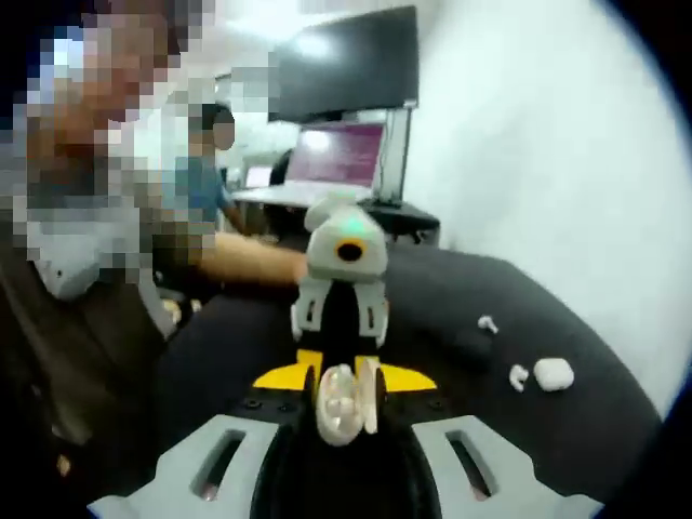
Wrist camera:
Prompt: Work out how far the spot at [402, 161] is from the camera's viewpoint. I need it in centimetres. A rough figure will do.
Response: roughly 214 centimetres

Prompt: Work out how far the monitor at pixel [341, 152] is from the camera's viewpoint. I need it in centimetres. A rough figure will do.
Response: roughly 68 centimetres

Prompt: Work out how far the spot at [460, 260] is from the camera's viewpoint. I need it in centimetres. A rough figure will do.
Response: roughly 56 centimetres

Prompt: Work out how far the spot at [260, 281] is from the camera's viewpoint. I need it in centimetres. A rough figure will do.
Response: roughly 32 centimetres

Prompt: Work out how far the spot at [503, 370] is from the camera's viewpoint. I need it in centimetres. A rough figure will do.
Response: roughly 19 centimetres

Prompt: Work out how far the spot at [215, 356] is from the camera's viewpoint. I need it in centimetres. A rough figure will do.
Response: roughly 19 centimetres

